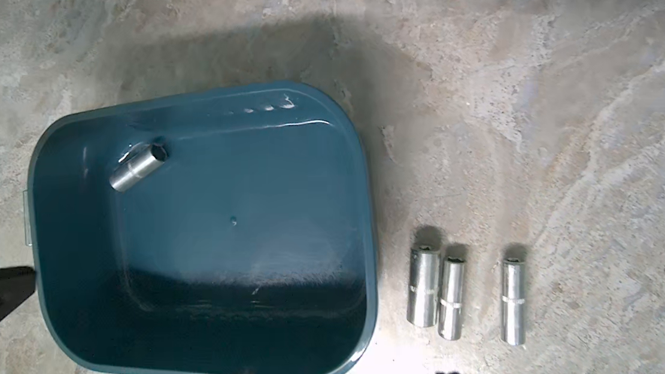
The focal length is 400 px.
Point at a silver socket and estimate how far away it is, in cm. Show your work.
Position in the image: (424, 258)
Edge pixels: (420, 326), (426, 247)
Span in pixels = √((426 − 420)² + (326 − 247)²) = 79 px
Physical span ≈ 4.9 cm
Distance = focal length × physical span ÷ span in pixels = 400 × 4.9 ÷ 79 = 24.8 cm
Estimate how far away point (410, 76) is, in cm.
26.4
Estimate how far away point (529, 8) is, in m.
0.242
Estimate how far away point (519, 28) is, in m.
0.245
